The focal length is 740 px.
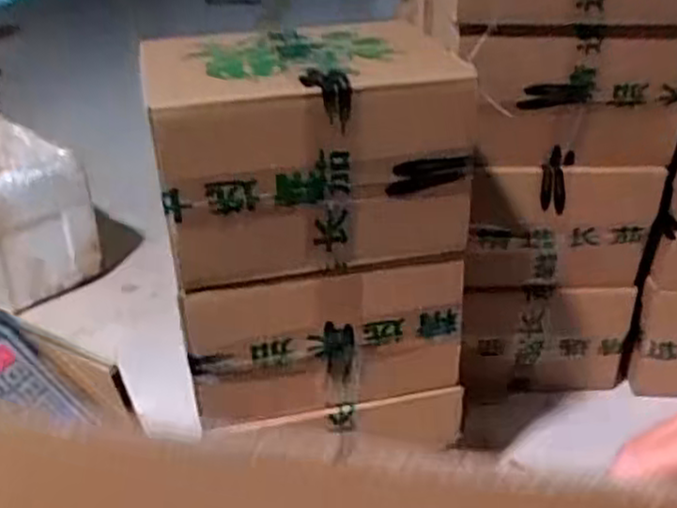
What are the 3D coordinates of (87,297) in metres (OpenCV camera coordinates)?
(-0.427, 0.074, 1.267)

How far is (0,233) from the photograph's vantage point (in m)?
1.19

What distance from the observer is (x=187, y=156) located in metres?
0.62

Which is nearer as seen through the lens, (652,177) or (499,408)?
(652,177)

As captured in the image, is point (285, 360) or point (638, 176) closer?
point (285, 360)

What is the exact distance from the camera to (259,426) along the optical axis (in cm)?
79.0

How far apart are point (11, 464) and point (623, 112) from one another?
2.684 feet

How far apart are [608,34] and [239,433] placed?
0.60 metres

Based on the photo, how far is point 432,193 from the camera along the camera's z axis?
27.57 inches

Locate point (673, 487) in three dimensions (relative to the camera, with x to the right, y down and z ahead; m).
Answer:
(0.119, 0.083, 0.263)

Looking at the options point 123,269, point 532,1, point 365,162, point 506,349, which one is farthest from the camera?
point 123,269

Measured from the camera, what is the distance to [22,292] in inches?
49.24

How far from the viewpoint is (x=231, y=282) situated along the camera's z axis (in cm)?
69.9

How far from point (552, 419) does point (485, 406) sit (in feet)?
0.32

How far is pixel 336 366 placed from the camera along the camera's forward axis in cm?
78.4

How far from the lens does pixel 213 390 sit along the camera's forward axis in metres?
0.76

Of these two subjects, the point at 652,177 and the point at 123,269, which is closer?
the point at 652,177

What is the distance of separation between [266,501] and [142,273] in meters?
1.09

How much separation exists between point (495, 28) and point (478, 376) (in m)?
0.49

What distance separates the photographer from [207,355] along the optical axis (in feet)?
2.41

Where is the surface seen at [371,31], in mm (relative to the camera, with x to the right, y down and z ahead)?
(34, -227, 756)

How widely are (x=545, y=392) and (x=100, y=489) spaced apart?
0.90m

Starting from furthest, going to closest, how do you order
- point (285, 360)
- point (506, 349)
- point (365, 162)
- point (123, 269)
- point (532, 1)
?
point (123, 269) > point (506, 349) > point (532, 1) > point (285, 360) > point (365, 162)
